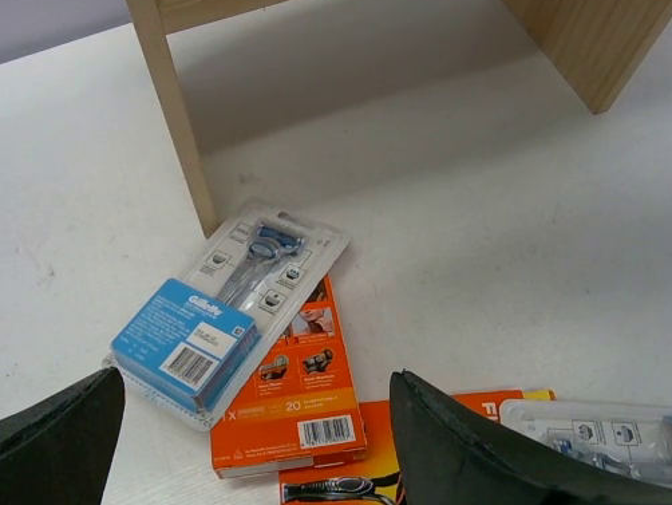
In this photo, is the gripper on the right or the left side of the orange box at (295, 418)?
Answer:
left
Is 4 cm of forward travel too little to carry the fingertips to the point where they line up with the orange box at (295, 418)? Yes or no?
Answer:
yes
